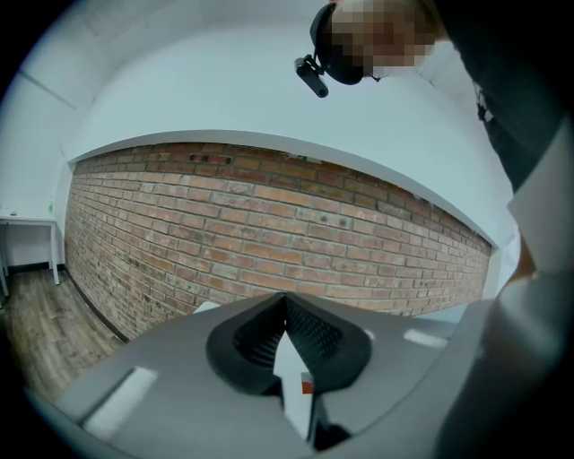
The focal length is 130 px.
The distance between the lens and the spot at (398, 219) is 21.3 in.
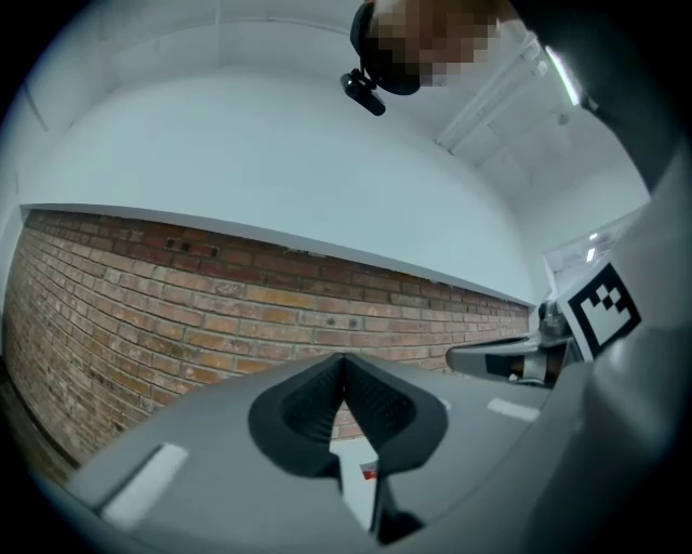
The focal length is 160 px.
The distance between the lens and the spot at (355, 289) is 23.9 in.
